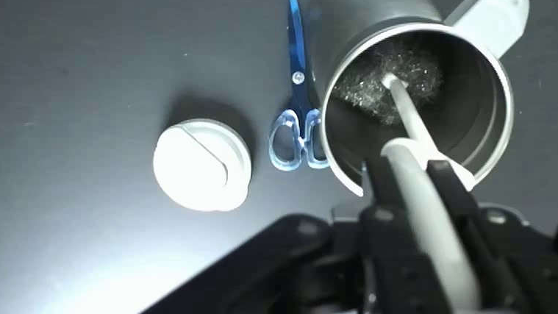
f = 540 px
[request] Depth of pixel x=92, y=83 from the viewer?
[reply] 0.477 metres
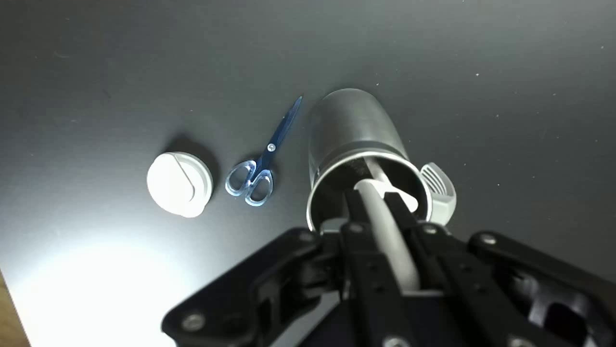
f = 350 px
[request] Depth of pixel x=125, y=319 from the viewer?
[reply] 0.575 metres
